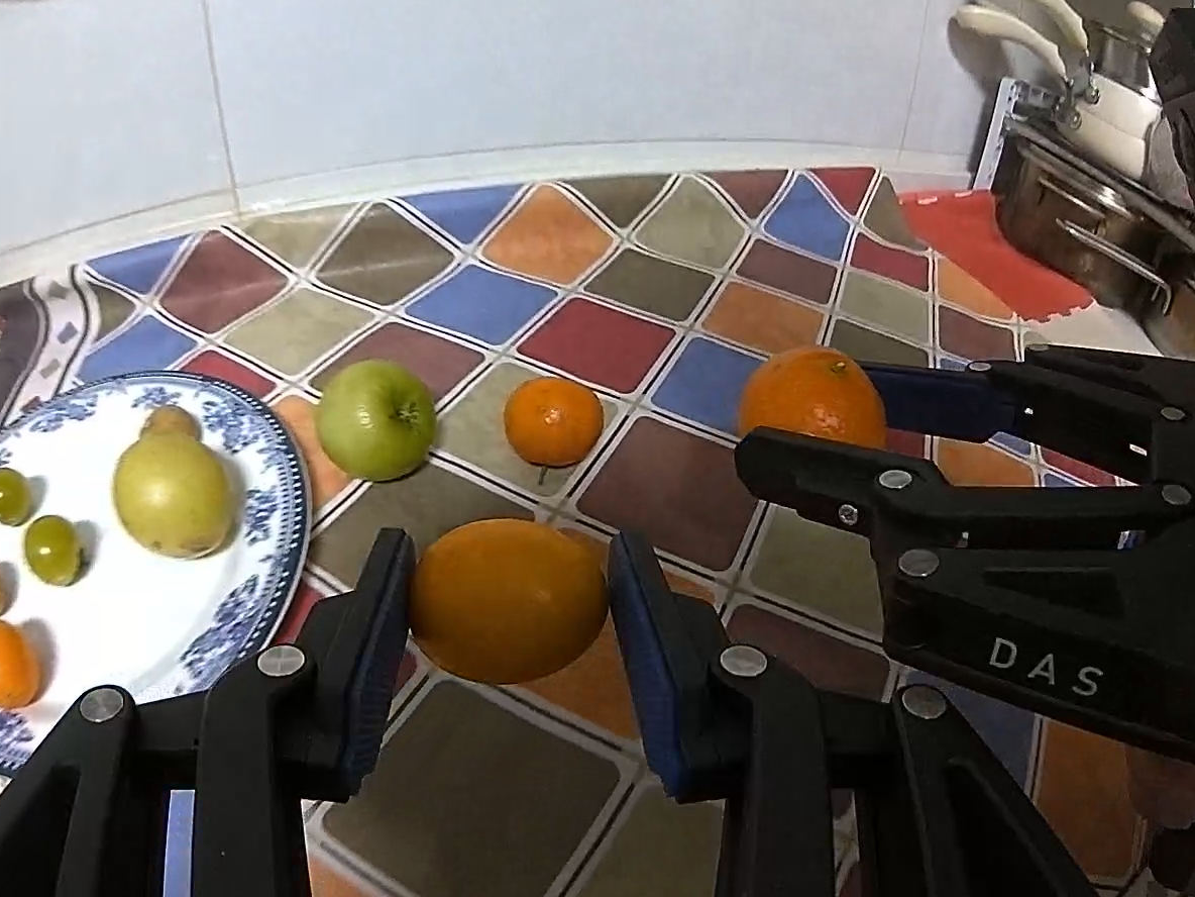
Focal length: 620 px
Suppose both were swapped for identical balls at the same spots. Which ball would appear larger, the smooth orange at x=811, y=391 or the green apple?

The smooth orange.

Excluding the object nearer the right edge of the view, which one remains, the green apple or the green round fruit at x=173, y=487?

The green round fruit.

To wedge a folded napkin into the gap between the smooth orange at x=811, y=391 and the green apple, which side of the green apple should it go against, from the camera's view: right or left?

Right.

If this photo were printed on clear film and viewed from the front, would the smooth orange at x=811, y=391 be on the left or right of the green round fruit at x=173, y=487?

Right.

